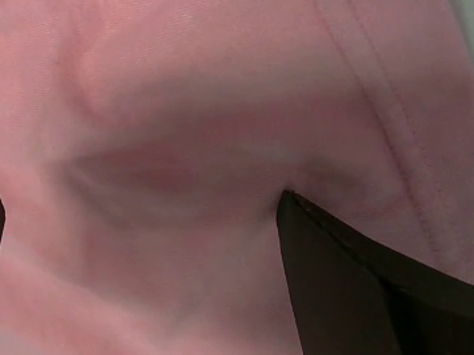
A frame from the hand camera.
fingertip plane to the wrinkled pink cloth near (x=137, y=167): 1.3 centimeters
